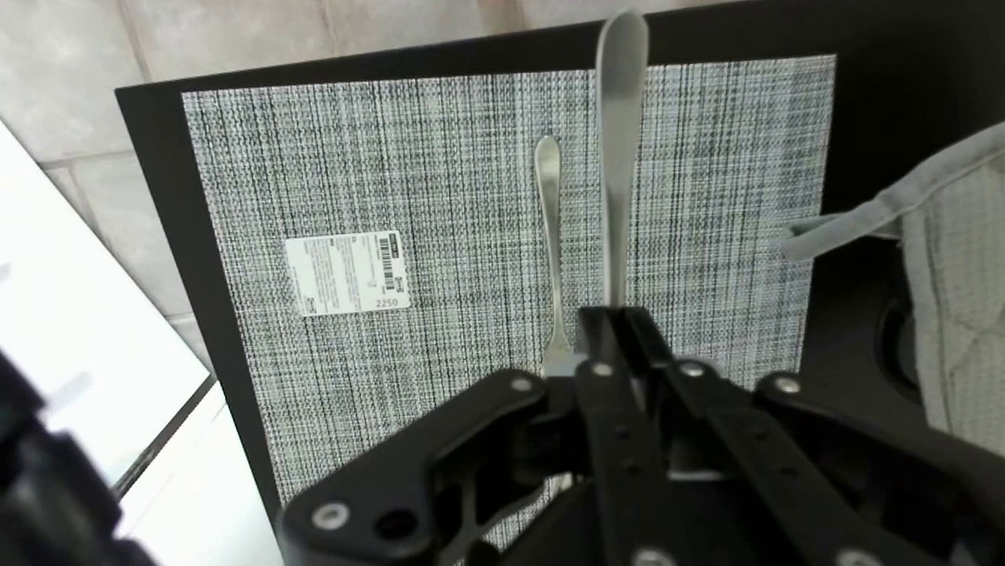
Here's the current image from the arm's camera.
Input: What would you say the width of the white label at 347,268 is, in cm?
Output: ~6.0cm
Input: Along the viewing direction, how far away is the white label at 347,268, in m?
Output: ~0.314m
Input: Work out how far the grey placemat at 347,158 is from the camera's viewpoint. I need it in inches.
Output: ~11.6in
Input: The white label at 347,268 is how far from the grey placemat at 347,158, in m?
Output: ~0.059m
